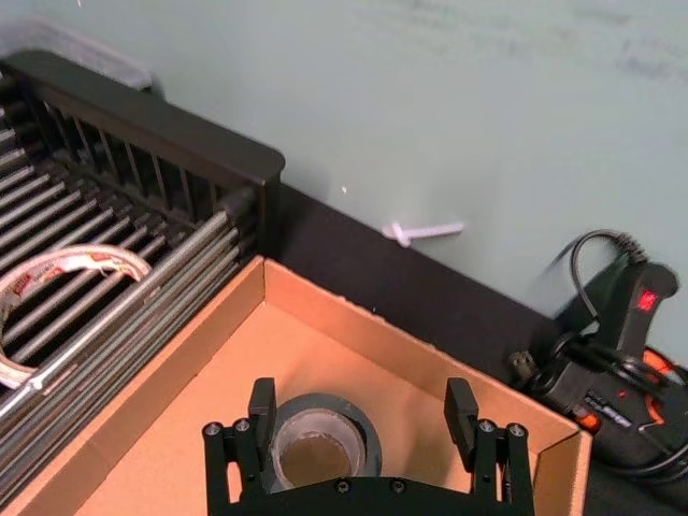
Q1. Tell me which of the red light at column 647, row 301 and the surface at column 259, row 305 sits nearer to the lens.
A1. the red light at column 647, row 301

Q2. Camera distance of the silver tape at column 354, row 424?
A2. about 21.4 cm

Q3. Estimate how far from the lens the surface at column 242, row 227 is.
A3. about 24.7 cm

Q4. Can you tell how far the surface at column 118, row 396 is from the camera?
A4. about 19.5 cm

